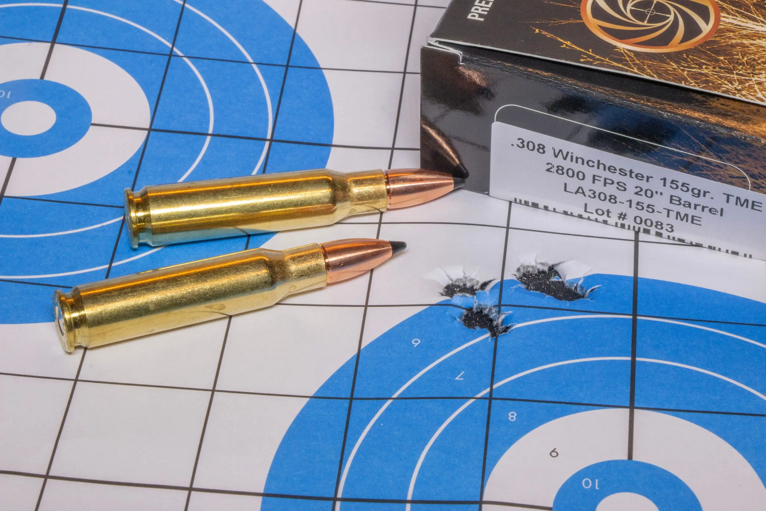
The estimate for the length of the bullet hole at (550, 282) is 0.015 meters.
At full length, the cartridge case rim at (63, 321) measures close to 0.012 meters.
